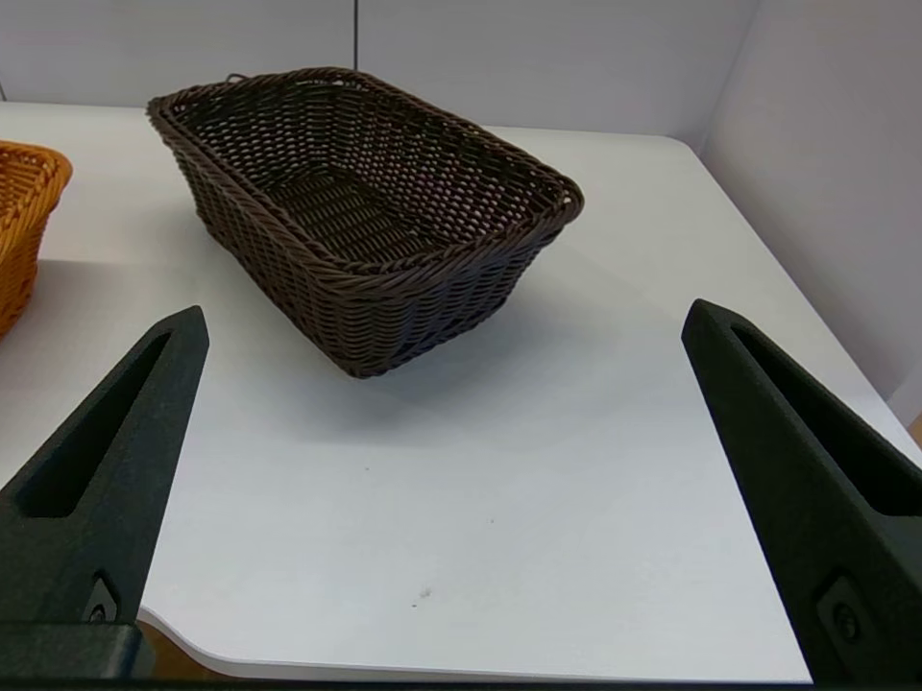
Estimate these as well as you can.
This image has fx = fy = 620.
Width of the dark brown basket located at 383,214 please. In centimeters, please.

To fit around the dark brown basket located at 383,214, the fingers should spread 19.0 cm.

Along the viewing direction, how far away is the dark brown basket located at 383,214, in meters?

The range from the camera to the dark brown basket located at 383,214 is 0.520 m.

